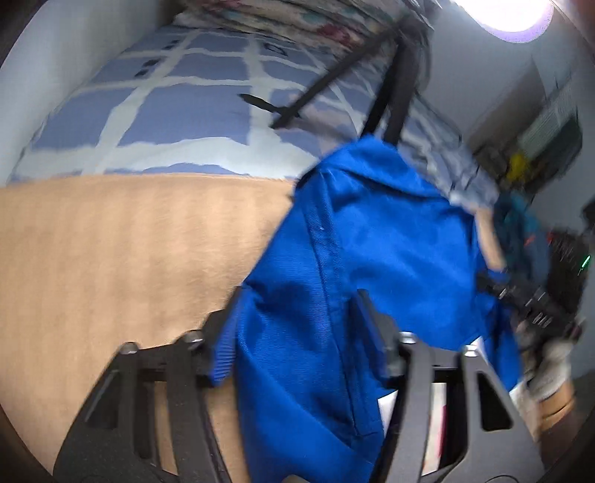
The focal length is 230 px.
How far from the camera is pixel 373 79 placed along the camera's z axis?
1.666ft

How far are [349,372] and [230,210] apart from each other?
0.107m

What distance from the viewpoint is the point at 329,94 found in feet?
1.033

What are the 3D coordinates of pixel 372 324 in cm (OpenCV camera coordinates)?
(2.9, 3.5, 8.1)

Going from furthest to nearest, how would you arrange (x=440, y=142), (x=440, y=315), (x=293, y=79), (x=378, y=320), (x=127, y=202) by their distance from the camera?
(x=440, y=142) > (x=293, y=79) > (x=440, y=315) > (x=127, y=202) > (x=378, y=320)

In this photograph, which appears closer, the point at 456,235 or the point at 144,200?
the point at 144,200

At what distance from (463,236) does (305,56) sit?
500 millimetres

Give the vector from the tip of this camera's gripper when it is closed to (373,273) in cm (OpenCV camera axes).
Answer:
(4.5, -1.2, 0.0)

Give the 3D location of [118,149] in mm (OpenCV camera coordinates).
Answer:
(-149, -71, 135)

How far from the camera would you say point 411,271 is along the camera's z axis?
0.468ft

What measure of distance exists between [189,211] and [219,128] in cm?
10.3

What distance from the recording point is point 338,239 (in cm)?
11.5

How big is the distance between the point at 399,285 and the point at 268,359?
9.3 cm

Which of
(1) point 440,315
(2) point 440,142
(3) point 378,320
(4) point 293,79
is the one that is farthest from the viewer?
(2) point 440,142

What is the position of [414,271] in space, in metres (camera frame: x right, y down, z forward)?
(0.081, 0.025, 0.144)

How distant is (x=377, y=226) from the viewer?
0.495ft

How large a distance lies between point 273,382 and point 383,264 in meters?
0.094

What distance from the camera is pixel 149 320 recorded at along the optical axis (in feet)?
0.275

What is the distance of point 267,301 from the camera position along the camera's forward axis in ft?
0.342

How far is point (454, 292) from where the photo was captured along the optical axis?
0.490 feet

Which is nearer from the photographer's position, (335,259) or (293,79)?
(335,259)

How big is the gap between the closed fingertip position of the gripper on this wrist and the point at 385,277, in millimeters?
55

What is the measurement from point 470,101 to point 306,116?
182.4 centimetres

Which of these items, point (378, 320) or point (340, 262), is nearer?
point (378, 320)

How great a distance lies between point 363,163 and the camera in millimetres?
155

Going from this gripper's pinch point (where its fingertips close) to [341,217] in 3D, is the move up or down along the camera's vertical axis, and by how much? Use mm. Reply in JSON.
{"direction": "up", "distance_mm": 45}

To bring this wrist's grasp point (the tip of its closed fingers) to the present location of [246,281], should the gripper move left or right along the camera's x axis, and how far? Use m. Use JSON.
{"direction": "left", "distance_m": 0.026}
